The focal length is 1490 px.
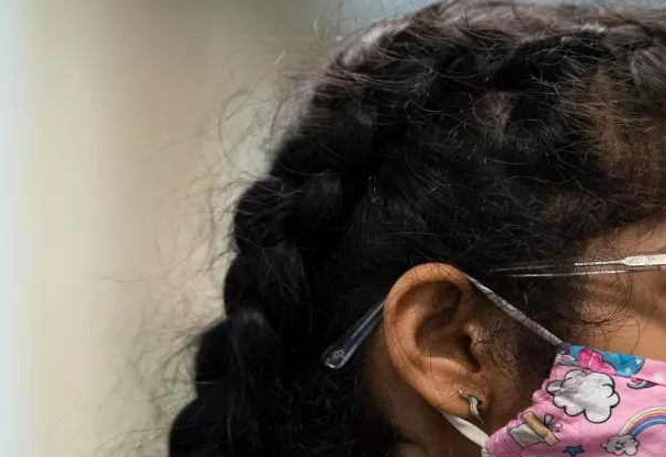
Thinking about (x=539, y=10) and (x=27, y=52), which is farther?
(x=27, y=52)

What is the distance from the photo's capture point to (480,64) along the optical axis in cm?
130

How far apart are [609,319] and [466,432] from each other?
149 millimetres

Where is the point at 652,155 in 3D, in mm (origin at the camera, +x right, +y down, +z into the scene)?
(263, -60, 1256)

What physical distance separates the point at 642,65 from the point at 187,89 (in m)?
3.48

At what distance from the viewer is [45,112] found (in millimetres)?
4250

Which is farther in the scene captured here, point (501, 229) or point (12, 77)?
point (12, 77)

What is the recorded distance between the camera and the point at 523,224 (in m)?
1.23

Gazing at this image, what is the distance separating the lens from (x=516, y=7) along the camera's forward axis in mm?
1361

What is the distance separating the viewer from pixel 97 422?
166 inches

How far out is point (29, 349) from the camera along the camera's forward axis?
412cm

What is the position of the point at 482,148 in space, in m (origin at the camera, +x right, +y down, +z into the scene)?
(0.12, -0.07, 1.26)

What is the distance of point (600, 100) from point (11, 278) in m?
3.01

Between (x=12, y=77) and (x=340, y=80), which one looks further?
(x=12, y=77)

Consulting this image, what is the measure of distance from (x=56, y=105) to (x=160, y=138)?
1.57ft

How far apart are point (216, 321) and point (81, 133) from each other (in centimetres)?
315

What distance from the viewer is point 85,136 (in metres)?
4.47

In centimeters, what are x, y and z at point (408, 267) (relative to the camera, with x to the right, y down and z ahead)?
(6, 3, 126)

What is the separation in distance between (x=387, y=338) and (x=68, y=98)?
327cm

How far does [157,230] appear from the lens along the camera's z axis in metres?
3.58

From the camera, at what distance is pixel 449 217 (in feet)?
4.10
